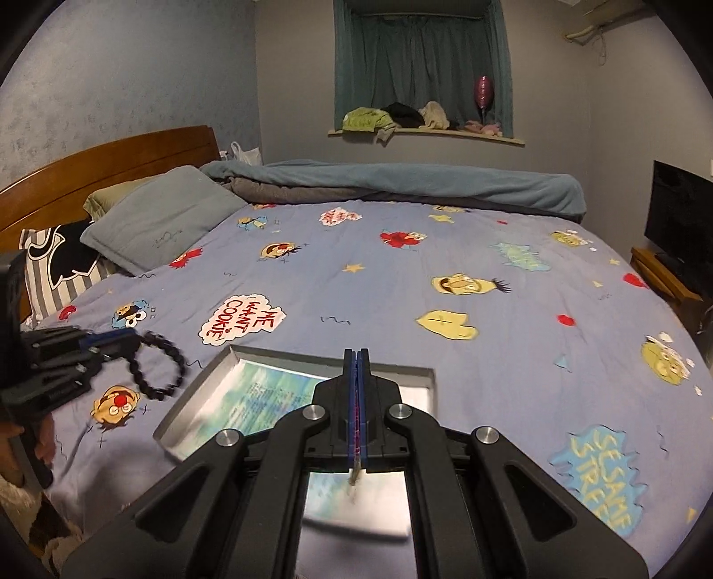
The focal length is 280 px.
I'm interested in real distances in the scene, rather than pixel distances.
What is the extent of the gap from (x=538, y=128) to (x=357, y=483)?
8.122 ft

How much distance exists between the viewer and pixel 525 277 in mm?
516

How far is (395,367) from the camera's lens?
30.9cm

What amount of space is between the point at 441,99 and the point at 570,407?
9.183 feet

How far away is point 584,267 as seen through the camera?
0.520m

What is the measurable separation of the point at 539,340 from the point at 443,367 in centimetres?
17.4

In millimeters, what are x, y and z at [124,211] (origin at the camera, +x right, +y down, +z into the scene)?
(-844, -297, 715)

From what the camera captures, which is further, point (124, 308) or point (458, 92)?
point (458, 92)

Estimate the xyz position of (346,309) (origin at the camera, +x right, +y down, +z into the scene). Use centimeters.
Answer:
(-1.2, 3.2, 48.1)

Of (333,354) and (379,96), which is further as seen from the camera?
(379,96)

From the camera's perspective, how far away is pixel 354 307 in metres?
0.485

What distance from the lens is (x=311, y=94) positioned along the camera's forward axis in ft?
6.092

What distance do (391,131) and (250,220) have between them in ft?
5.013

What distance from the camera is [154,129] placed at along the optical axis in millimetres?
1058

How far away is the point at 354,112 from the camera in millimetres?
1933

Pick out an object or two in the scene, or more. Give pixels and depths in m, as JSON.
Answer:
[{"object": "tray", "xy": [198, 382], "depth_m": 0.315}]

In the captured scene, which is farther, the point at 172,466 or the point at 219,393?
the point at 219,393

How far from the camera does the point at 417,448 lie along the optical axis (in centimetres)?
6.3
